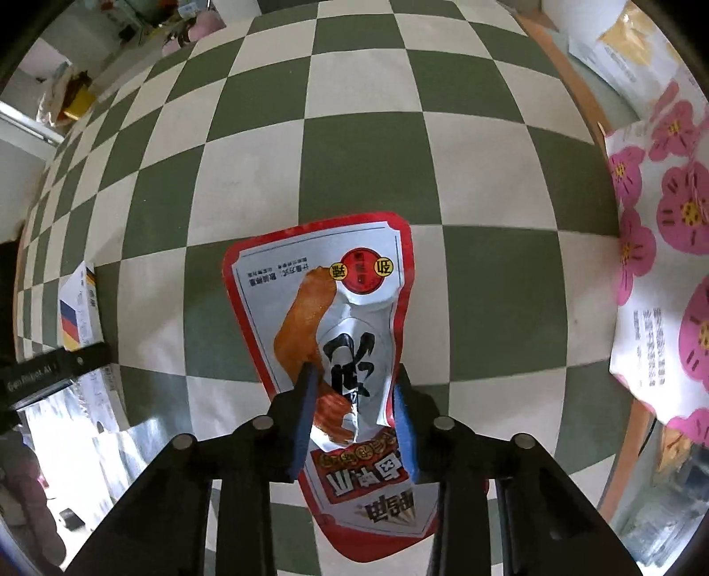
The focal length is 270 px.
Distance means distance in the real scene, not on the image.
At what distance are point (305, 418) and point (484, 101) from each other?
0.205 m

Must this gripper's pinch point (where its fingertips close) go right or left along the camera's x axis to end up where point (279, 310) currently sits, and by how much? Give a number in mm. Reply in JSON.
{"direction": "left", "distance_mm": 34}

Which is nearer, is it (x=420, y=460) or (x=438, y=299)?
(x=420, y=460)

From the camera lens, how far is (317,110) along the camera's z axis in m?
0.138

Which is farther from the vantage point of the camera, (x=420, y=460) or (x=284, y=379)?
(x=284, y=379)

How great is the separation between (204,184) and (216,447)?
5.85 inches

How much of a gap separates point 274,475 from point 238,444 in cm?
1.6

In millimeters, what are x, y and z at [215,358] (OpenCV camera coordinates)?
(-74, 30, 133)

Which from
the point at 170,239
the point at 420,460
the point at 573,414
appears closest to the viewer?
the point at 420,460

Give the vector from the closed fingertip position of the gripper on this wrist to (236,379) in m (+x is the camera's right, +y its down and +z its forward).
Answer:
(-0.062, 0.004, 0.002)

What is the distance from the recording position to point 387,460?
0.348 ft

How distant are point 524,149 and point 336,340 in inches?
6.20

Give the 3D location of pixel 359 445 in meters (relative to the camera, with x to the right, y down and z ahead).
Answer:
(0.003, 0.062, 0.108)

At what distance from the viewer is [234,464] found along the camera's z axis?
0.198 feet

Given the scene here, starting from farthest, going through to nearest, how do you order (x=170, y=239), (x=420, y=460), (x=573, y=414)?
(x=170, y=239) > (x=573, y=414) > (x=420, y=460)

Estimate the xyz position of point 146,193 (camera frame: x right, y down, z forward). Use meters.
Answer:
(-0.154, -0.082, 0.150)

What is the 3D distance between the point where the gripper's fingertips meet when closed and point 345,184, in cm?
9.7

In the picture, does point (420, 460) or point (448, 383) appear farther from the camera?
point (448, 383)

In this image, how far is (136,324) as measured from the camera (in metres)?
0.142

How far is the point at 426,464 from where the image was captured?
64 millimetres

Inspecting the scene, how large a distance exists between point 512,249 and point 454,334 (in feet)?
0.178

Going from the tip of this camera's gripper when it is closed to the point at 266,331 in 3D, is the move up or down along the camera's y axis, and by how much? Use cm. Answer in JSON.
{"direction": "up", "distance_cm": 2.3}

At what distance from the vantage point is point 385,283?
4.67 inches

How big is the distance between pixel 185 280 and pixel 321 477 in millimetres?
129

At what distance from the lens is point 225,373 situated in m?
0.132

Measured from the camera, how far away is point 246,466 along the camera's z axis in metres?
0.059

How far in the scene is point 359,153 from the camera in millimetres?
133
